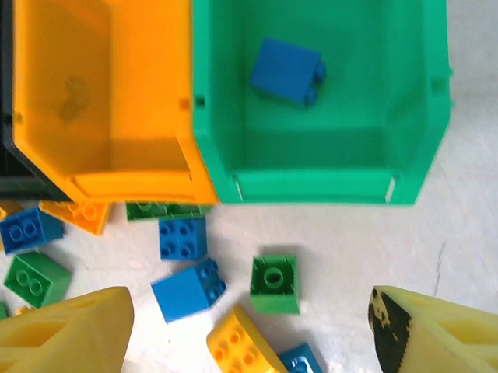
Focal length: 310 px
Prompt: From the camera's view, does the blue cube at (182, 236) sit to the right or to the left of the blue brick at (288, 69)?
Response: Left.

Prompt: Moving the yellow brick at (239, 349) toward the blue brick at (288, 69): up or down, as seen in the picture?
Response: Up.

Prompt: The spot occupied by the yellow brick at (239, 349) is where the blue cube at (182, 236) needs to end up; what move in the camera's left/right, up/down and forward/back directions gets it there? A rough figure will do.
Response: 0.04 m to the right, 0.07 m down, 0.02 m back.

